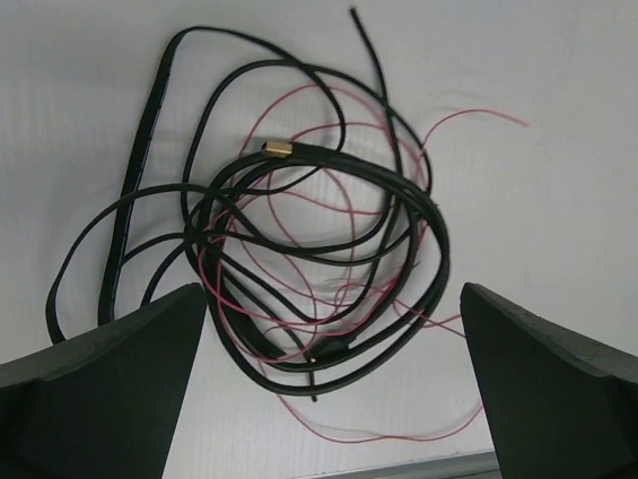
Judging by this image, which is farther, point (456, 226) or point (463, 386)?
point (463, 386)

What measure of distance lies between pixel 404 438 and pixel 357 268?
0.131 meters

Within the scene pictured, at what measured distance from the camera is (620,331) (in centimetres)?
33.3

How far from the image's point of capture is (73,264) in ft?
0.724

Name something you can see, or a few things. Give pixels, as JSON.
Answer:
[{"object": "thick black cord", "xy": [142, 135]}]

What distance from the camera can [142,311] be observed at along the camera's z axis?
11.7 centimetres

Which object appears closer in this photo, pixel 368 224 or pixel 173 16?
pixel 173 16

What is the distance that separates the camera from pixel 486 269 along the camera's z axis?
287 mm

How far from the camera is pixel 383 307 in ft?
0.864

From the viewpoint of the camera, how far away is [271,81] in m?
0.227

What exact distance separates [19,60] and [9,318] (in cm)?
12.0

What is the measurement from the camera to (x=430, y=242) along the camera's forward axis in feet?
0.889

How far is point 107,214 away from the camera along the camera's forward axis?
8.52 inches

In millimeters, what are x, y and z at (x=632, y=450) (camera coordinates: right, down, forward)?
(46, 31, 62)

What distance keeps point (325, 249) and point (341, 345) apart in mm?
59

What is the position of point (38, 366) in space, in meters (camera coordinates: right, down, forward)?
(-0.051, 0.023, 0.082)

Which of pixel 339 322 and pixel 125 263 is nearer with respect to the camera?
pixel 125 263

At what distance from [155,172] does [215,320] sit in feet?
0.266
